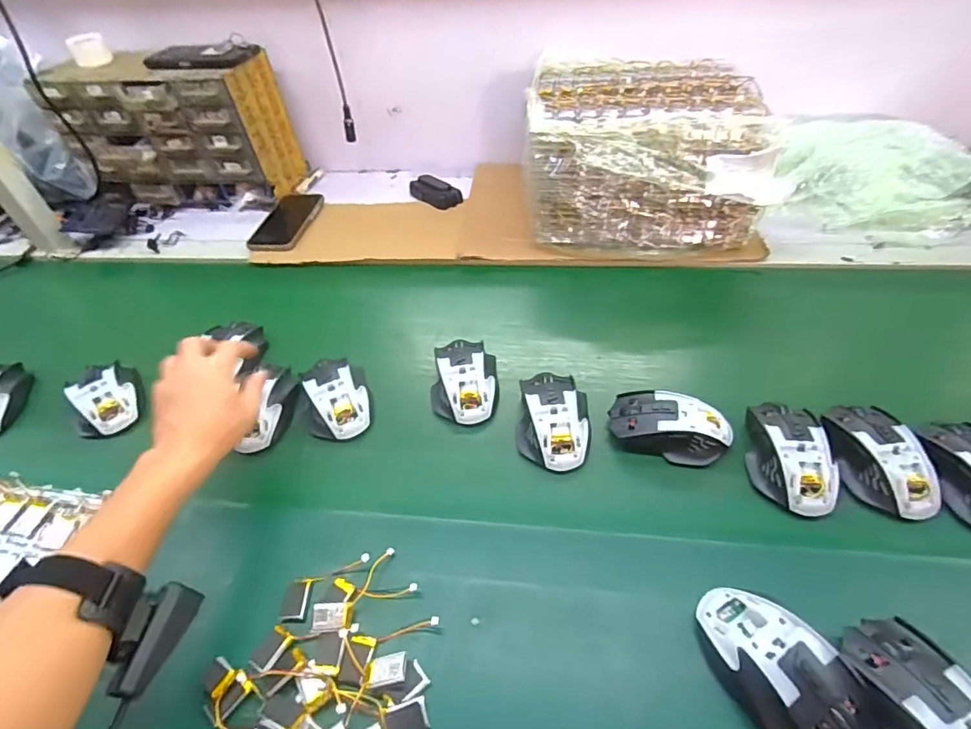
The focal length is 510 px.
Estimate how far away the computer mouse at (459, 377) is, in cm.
56.5
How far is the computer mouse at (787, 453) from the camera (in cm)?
47.7
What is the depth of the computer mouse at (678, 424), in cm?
50.3
